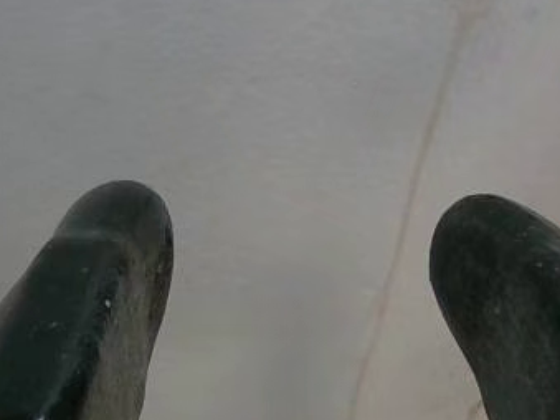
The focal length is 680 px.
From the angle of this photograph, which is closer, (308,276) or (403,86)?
(403,86)

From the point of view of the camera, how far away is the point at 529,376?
77mm

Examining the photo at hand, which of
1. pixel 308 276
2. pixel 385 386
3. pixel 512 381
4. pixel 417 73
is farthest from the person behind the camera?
pixel 385 386

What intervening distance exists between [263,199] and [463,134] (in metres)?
0.183

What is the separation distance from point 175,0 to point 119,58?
0.181 ft

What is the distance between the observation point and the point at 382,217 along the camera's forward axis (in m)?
0.608

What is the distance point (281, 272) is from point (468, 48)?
24.7 cm

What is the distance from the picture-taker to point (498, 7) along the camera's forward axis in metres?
0.520

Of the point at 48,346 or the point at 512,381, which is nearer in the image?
the point at 48,346

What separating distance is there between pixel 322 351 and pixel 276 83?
0.307 meters

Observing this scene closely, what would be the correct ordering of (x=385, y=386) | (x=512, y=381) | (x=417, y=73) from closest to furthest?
(x=512, y=381) → (x=417, y=73) → (x=385, y=386)

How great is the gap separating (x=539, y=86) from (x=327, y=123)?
194 mm

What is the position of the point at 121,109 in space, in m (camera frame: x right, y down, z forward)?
(-0.113, -0.071, 0.473)

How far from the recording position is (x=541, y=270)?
0.078m

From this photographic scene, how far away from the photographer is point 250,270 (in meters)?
0.593

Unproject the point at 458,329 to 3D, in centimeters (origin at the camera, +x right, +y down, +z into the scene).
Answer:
(2.6, 1.7, 10.0)

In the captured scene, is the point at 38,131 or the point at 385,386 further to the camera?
the point at 385,386

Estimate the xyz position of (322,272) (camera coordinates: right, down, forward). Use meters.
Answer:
(0.039, 0.056, 0.623)

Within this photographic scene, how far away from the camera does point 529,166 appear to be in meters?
0.629

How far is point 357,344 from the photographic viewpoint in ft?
2.296

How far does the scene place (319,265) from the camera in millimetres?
617

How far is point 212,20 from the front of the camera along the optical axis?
0.454 m

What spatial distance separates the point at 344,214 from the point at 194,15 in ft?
0.745
